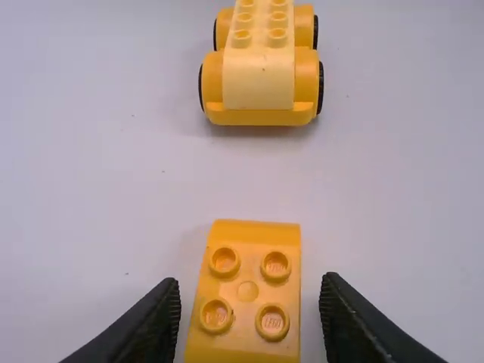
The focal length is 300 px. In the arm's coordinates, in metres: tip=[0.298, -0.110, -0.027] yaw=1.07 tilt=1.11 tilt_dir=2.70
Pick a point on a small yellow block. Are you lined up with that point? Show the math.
Small yellow block: pixel (246, 303)
Going straight down, the gripper lands at: (250, 291)
Gap right in the image ≈ -0.001 m
Gap up in the image ≈ -0.005 m
Image right, in the arm's axes = (cos(yaw), sin(yaw)) = (cos(1.07), sin(1.07)) = (0.480, 0.877)
Image up, in the arm's axes = (-sin(yaw), cos(yaw)) = (-0.877, 0.480)
Move = gap right · image right + gap up · image up = -0.001 · (0.480, 0.877) + (-0.005) · (-0.877, 0.480) = (0.004, -0.003) m
Goal = tip + move = (0.298, -0.110) + (0.004, -0.003) = (0.302, -0.113) m
Distance to move = √(0.004² + (-0.003)²) = 0.005 m
Lined up (within 0.02 m)? 0.005 < 0.02, so yes
